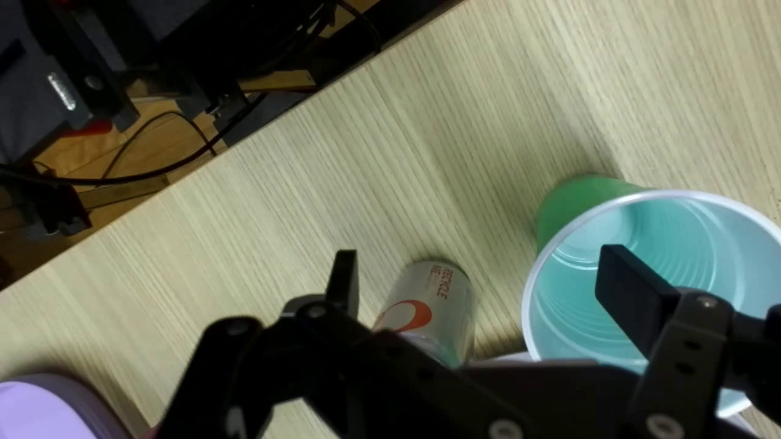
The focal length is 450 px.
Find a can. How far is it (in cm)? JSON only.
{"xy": [427, 313], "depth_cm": 22.8}
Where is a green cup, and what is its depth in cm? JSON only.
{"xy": [706, 241], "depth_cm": 19.4}
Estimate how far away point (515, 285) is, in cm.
29.5
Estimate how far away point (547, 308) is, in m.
0.21
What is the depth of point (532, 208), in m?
0.28
